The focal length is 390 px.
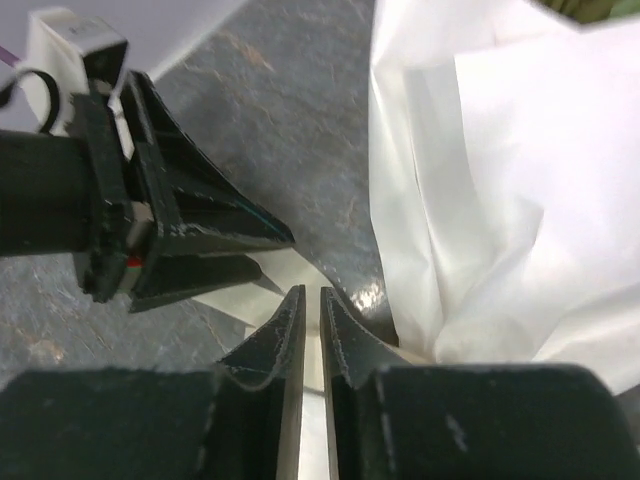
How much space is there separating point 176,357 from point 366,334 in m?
0.211

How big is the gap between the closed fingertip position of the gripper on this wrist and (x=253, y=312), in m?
0.123

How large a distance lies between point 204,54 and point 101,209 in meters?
0.213

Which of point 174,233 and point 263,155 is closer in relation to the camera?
point 174,233

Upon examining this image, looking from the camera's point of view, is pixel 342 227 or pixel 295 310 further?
pixel 342 227

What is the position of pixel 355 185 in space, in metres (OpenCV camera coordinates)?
(0.025, -0.037, 0.260)

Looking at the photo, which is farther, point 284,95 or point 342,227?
point 284,95

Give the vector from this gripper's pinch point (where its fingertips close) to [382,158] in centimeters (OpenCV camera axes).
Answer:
(3.3, -6.1, 4.0)

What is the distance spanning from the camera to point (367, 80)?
27.4 centimetres

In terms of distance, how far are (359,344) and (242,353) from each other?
2.7cm

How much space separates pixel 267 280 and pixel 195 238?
0.097 metres

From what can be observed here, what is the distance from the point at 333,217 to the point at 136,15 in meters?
0.264

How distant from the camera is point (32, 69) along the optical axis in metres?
0.202

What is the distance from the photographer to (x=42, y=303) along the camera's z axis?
12.30 inches

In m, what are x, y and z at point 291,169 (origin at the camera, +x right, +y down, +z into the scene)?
(-0.019, -0.050, 0.276)

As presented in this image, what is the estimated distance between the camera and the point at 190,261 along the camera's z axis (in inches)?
9.05

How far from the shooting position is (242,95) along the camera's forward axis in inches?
11.84

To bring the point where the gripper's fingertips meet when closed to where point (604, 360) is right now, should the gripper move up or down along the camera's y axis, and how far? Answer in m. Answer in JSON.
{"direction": "down", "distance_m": 0.035}

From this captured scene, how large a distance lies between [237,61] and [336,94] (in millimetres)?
92

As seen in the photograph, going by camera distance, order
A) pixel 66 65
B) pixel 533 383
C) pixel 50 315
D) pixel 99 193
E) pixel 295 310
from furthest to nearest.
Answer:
pixel 50 315 → pixel 66 65 → pixel 99 193 → pixel 295 310 → pixel 533 383

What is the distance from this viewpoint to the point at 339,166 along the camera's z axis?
266mm

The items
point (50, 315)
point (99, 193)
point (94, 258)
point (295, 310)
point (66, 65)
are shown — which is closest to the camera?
point (295, 310)

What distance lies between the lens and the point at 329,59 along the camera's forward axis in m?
0.286

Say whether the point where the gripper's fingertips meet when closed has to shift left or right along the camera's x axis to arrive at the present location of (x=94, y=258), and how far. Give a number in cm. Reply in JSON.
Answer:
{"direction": "left", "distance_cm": 10.3}

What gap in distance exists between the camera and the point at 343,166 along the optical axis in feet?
0.871

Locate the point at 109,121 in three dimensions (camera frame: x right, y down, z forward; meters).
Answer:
(-0.098, -0.056, 0.182)

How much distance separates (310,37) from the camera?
11.61 inches
